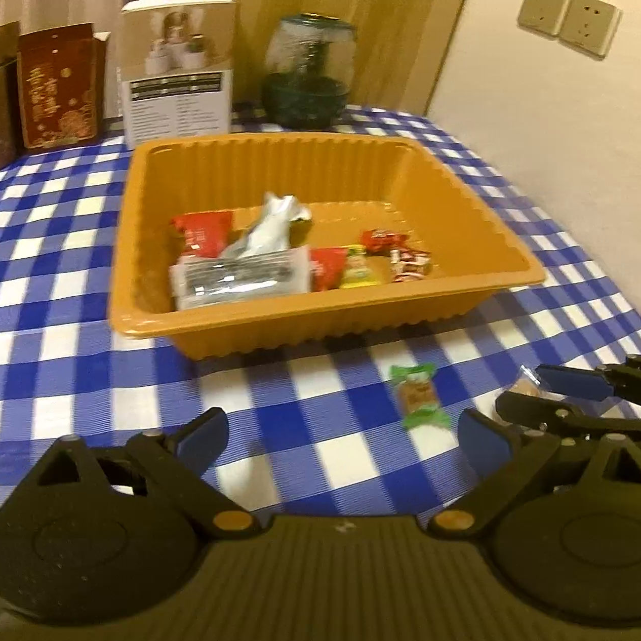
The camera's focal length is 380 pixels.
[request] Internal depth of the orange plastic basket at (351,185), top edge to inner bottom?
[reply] 6.4 cm
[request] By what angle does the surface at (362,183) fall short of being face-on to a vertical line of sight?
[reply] 74 degrees
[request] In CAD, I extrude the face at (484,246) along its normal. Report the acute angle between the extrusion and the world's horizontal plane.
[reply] 14 degrees
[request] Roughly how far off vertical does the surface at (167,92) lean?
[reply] 1 degree
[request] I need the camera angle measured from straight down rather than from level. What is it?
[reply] 42 degrees
